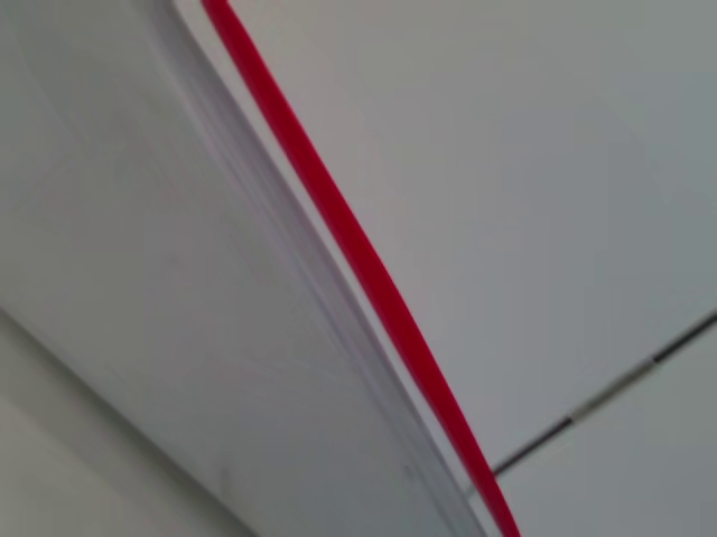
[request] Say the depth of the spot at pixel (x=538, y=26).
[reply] 303 millimeters
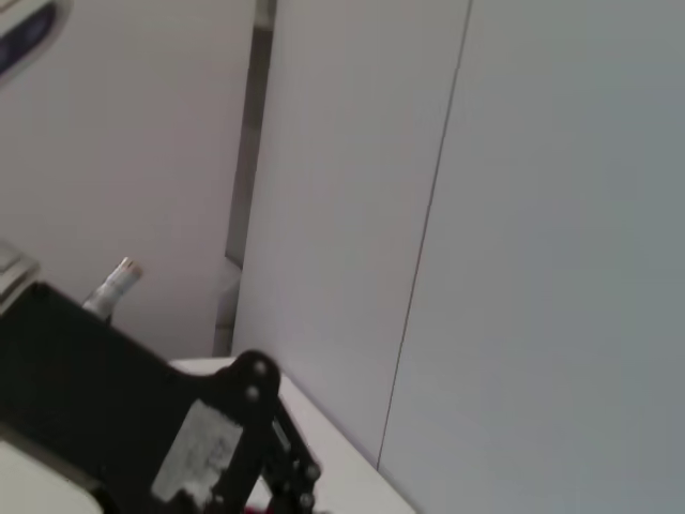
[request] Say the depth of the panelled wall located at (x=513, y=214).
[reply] 461 millimeters
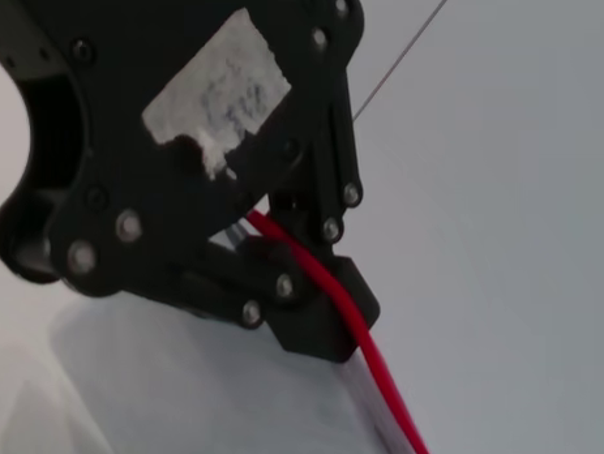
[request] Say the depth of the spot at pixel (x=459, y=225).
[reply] 439 millimeters
